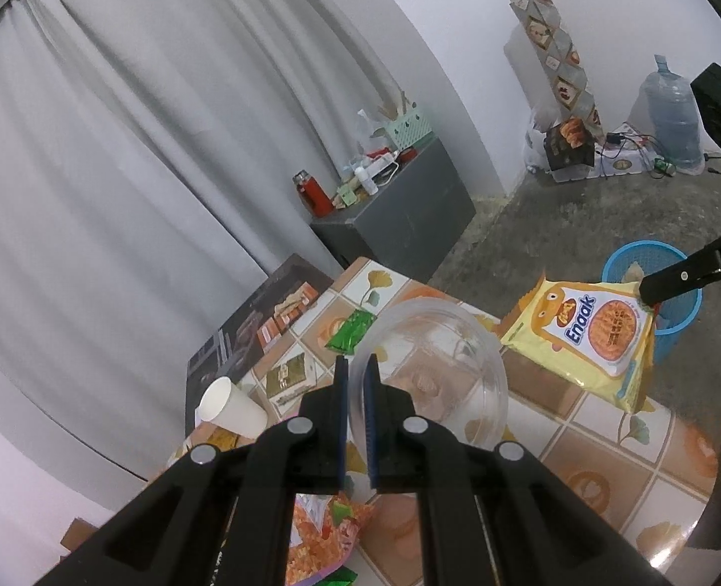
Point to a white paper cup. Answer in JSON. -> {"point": [230, 409]}
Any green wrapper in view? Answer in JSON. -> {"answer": true}
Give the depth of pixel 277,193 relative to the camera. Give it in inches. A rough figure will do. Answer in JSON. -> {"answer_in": 41}
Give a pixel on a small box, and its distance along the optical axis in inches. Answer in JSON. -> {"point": [288, 381], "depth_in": 16}
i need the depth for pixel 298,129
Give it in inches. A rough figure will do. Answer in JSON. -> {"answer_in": 45}
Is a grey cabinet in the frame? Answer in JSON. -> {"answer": true}
